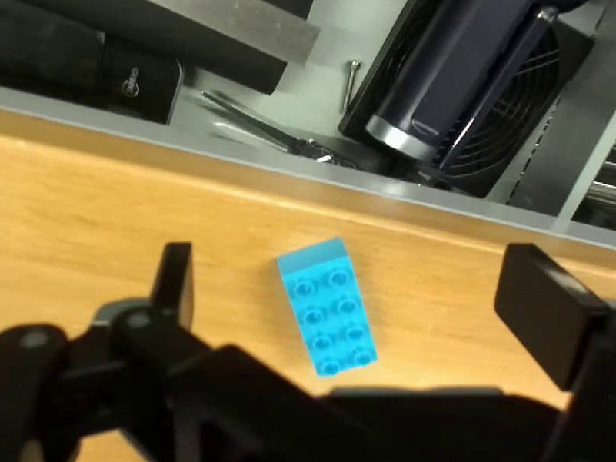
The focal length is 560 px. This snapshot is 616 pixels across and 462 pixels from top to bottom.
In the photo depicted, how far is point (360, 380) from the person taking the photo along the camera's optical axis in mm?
327

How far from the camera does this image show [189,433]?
94 millimetres

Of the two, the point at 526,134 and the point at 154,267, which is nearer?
the point at 154,267

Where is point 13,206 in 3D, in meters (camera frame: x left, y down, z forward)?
(0.137, -0.012, 0.249)

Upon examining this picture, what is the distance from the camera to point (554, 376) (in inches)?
5.55

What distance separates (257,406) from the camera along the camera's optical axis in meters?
0.082

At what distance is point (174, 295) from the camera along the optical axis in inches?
4.85

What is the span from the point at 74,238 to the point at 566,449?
0.766 ft

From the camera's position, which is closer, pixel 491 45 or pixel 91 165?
pixel 91 165

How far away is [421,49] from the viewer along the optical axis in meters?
0.356

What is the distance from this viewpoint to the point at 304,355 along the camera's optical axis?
31.1 centimetres

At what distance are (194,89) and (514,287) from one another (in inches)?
11.26

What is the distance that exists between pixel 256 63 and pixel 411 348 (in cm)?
19.7

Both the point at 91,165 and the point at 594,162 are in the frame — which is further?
the point at 594,162

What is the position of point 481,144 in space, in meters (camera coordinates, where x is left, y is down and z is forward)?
(-0.118, -0.059, 0.403)

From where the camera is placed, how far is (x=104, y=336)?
0.109 metres

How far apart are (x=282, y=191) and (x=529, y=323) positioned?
14.9cm

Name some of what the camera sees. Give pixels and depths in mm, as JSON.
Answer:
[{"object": "blue brick", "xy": [328, 308], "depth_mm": 278}, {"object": "metal ruler", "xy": [213, 5], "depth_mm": 333}]
